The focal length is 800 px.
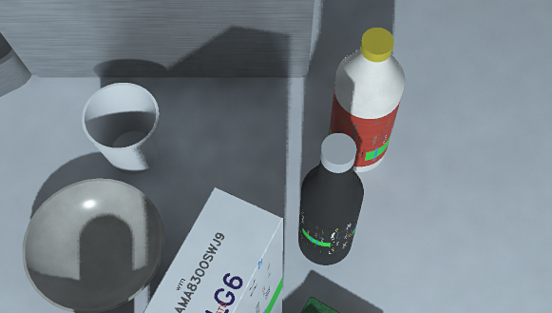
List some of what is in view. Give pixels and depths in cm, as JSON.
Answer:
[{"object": "cup", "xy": [123, 126], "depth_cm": 93.2}, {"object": "laptop", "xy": [161, 13], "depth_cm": 81.9}, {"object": "bowl", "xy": [93, 245], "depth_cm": 88.4}, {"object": "bottle", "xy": [368, 97], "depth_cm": 77.9}]

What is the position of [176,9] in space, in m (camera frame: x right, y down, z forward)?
(-0.101, -0.148, 0.811)

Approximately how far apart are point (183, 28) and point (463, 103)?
0.349m

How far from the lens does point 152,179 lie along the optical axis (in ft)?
3.025

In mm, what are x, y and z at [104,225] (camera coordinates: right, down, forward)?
(-190, 77, 894)

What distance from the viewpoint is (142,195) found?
87.4 cm

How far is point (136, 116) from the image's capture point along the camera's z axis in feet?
3.017

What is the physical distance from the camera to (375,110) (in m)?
0.791

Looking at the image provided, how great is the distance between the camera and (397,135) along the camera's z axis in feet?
3.099

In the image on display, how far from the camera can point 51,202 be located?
2.871ft

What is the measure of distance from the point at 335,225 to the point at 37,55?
0.405 metres

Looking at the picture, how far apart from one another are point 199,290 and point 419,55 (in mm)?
530

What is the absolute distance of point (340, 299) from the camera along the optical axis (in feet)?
2.824

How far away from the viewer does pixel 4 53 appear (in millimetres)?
991
